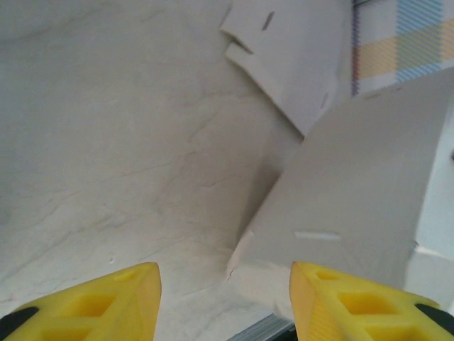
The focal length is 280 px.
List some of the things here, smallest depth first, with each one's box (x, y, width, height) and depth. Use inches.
- white cardboard box: [221, 0, 131, 134]; 19.7 in
- checkered cloth: [352, 0, 102, 96]; 26.9 in

